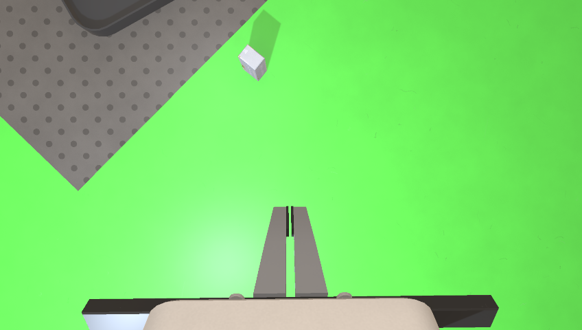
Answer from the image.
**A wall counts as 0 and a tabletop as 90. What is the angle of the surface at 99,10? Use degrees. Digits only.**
90

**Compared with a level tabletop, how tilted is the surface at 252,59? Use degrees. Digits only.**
0

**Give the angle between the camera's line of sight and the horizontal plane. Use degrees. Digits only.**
88

